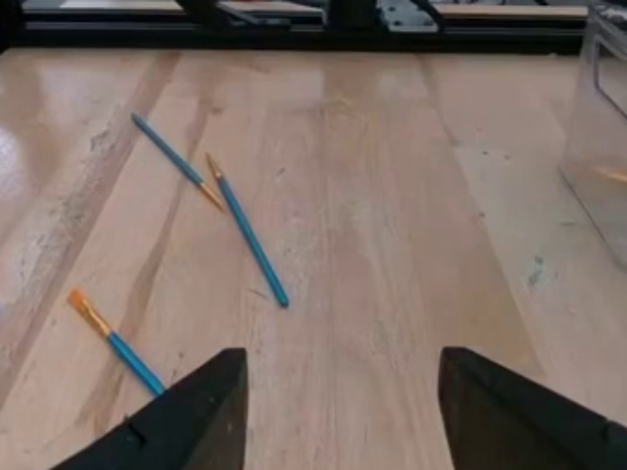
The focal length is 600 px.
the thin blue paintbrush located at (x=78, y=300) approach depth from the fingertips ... 182 mm.
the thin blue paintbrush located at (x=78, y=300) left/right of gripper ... Left.
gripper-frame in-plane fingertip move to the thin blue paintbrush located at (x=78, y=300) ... Left by 116 mm, then down by 66 mm.
